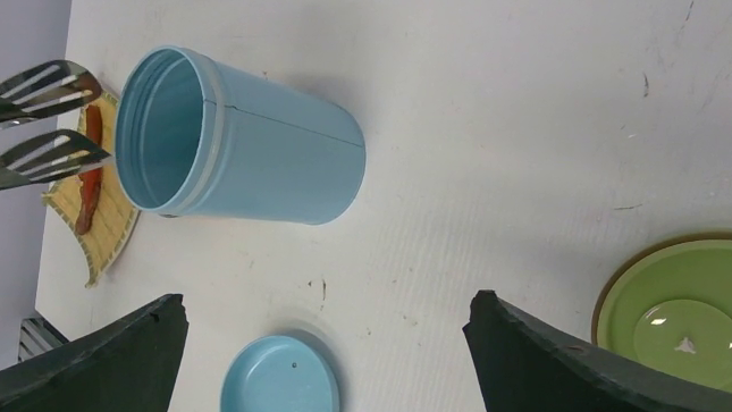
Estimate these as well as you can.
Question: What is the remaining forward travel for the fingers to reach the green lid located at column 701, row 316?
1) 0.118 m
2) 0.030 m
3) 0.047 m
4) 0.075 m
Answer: 3)

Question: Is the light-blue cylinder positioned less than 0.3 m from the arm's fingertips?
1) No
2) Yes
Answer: 2)

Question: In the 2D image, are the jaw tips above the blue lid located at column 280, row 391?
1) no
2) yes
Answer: 2)

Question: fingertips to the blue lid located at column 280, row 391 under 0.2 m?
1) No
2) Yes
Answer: 1)

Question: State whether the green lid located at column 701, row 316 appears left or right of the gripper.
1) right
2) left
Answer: 1)

